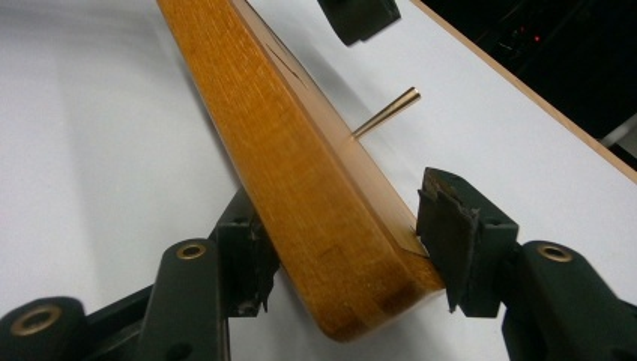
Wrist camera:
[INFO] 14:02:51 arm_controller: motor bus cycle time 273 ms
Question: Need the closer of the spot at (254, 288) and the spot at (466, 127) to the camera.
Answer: the spot at (254, 288)

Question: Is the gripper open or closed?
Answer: Partly open, with the jaws apart

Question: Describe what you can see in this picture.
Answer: A long, glossy brown wooden piece lies at an angle between the dark jaws of a gripper, with a thin brass-coloured metal pin sticking out of its side. Below is a white surface with a light brown edge, and the area beyond that edge is dark.

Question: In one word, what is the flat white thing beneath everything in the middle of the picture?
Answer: Table

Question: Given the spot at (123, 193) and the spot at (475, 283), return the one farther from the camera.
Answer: the spot at (123, 193)

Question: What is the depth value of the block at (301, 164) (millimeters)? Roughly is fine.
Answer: 76 millimeters

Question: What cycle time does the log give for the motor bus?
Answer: 273 ms

